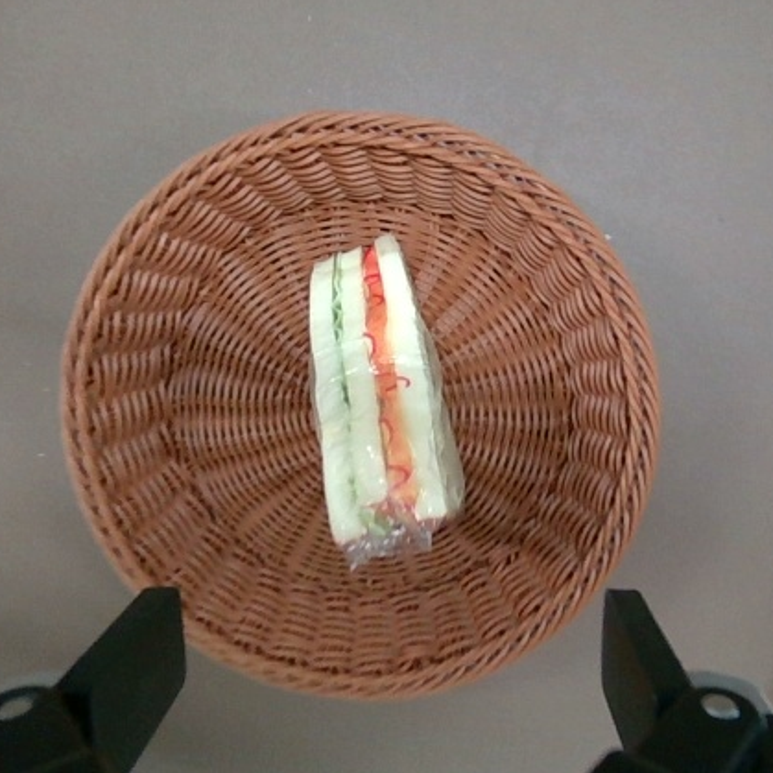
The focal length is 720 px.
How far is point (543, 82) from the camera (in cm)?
37.4
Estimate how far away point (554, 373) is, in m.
0.39
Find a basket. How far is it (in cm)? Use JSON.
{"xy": [185, 397], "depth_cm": 39.0}
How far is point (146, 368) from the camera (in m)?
0.38
